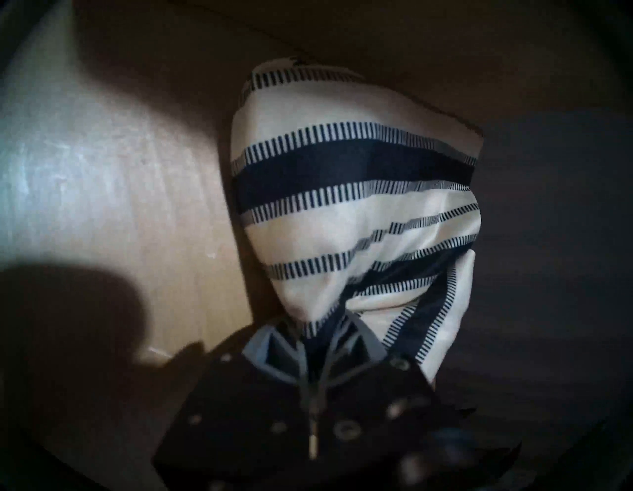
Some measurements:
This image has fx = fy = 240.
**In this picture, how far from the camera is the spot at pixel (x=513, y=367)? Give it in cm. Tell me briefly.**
The spot at pixel (x=513, y=367) sits about 67.2 centimeters away.

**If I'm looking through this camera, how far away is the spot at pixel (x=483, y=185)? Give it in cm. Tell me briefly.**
66.8 centimeters from the camera.

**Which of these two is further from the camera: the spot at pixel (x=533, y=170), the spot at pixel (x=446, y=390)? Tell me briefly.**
My answer is the spot at pixel (x=446, y=390).

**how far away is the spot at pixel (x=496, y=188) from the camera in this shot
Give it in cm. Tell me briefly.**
About 64.8 centimeters from the camera.

